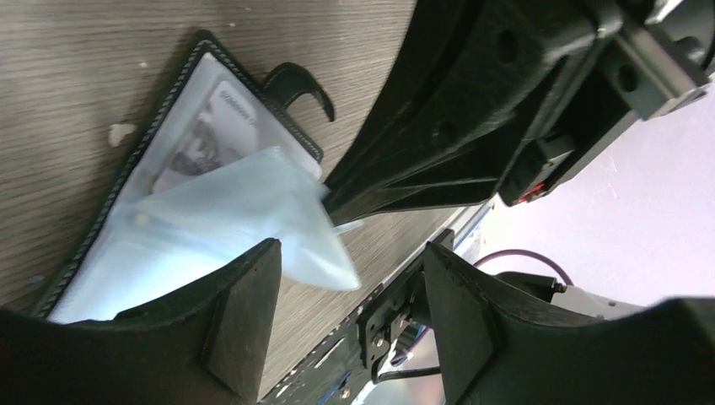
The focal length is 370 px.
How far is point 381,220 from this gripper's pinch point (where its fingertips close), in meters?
0.172

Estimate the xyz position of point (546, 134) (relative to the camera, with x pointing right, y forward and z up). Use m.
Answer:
(0.061, 0.117, 0.023)

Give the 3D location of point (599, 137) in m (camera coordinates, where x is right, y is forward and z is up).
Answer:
(0.073, 0.109, 0.020)

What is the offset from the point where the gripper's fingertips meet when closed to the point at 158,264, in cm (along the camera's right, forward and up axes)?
(-8.0, 0.0, -0.7)

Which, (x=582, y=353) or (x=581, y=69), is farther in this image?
(x=581, y=69)

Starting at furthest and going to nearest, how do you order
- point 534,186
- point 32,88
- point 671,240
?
point 671,240
point 534,186
point 32,88

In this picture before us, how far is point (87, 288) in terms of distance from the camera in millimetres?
134

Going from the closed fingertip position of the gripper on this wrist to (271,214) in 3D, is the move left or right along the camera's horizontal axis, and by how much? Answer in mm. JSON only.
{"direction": "left", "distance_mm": 34}

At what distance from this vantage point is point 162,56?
0.461 feet

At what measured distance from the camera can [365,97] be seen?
0.841 feet

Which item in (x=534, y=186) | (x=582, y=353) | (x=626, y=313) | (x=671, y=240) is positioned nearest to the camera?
(x=582, y=353)

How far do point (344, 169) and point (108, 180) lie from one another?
0.089 metres

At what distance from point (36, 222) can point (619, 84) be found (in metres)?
0.175

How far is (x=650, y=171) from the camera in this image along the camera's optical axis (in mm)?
495

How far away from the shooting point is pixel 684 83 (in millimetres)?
73

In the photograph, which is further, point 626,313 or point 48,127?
point 626,313

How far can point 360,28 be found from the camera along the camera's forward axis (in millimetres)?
233

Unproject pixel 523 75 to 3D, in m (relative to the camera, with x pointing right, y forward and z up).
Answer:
(0.037, 0.082, 0.029)

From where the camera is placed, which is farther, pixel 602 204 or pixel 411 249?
pixel 602 204

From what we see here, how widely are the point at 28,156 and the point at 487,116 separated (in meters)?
0.141

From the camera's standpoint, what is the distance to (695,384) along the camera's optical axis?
0.035 m

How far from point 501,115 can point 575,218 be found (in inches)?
22.76

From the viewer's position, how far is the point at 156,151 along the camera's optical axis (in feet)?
0.456

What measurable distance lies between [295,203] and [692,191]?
1.868 feet

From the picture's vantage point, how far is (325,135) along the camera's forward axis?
0.232 m

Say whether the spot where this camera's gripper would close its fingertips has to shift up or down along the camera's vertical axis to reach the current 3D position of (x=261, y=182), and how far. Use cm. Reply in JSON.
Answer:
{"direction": "up", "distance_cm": 2.7}

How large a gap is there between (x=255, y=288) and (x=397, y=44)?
22.6 centimetres
